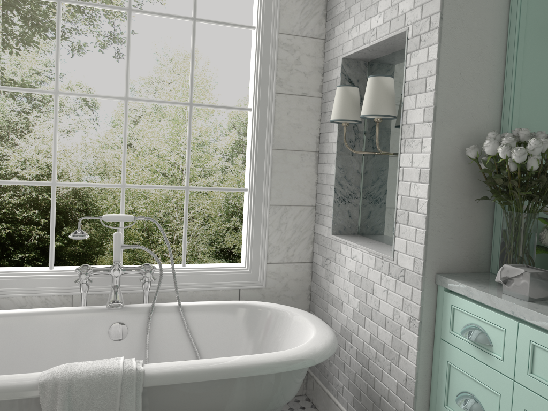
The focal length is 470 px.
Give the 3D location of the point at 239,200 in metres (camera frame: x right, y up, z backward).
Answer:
(-0.60, -0.27, -8.30)

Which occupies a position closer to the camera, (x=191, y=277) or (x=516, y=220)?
(x=516, y=220)

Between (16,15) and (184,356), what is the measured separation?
6535 mm

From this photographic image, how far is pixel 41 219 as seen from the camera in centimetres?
734

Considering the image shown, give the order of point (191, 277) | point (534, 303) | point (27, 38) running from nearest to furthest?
1. point (534, 303)
2. point (191, 277)
3. point (27, 38)

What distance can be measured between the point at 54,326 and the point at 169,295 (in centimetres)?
68

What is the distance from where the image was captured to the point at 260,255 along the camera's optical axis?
3.10m

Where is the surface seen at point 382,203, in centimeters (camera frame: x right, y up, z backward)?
(63, -10, -275)

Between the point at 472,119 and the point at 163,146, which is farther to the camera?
the point at 163,146

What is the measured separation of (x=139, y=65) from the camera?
7.64m

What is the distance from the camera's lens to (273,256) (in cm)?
314

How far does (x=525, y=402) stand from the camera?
1.63 m

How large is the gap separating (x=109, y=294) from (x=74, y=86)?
5.67 meters

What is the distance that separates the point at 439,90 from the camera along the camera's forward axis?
2037 millimetres

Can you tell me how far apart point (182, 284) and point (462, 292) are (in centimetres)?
170

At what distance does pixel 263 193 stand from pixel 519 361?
180 cm

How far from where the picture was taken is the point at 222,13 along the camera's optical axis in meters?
8.00

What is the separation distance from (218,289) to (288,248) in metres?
0.53

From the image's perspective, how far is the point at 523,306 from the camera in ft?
5.38

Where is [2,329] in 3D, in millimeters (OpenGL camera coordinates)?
(-1370, -729, -2393)

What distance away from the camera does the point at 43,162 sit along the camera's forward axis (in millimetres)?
7301

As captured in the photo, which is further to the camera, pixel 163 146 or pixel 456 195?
pixel 163 146

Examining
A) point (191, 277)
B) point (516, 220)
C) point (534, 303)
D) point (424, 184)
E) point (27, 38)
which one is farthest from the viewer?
point (27, 38)
